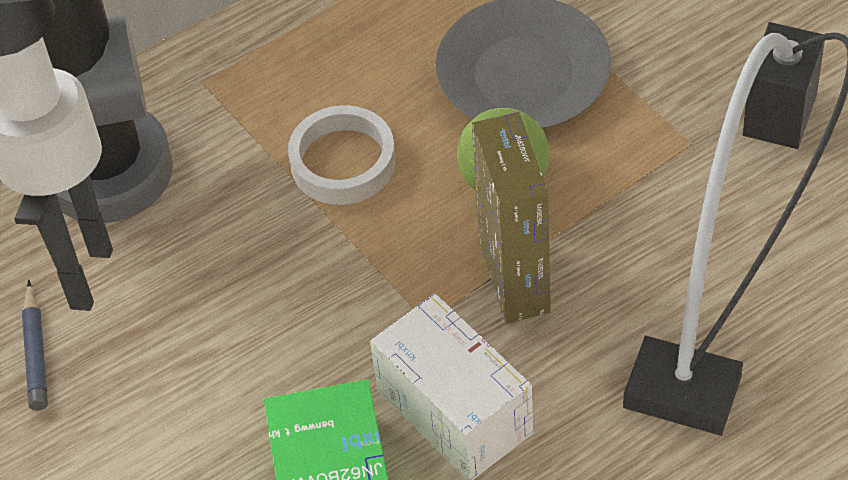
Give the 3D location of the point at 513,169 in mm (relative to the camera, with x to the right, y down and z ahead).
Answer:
(71, -56, 1657)

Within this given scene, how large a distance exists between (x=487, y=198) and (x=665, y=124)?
266mm

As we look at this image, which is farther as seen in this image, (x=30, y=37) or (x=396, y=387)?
(x=396, y=387)

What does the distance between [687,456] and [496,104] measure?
1.320ft

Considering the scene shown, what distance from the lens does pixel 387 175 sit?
1866mm

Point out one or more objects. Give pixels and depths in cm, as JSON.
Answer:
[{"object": "marker", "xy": [34, 352], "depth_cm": 177.1}, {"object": "plate", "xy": [524, 60], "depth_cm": 194.3}]

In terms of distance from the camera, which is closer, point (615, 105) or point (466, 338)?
point (466, 338)

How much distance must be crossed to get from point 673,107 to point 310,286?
0.378 meters

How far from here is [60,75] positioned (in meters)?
1.383

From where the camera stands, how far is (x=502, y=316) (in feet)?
5.850

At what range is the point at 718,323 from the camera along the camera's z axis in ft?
5.522

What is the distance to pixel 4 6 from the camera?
49.82 inches

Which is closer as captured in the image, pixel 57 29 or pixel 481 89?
pixel 57 29

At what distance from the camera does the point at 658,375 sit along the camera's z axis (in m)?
1.707

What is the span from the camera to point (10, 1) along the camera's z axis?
1260 mm

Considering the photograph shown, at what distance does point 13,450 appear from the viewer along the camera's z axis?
1734 millimetres

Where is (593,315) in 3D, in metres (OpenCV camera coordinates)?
(0.145, 0.065, 1.778)
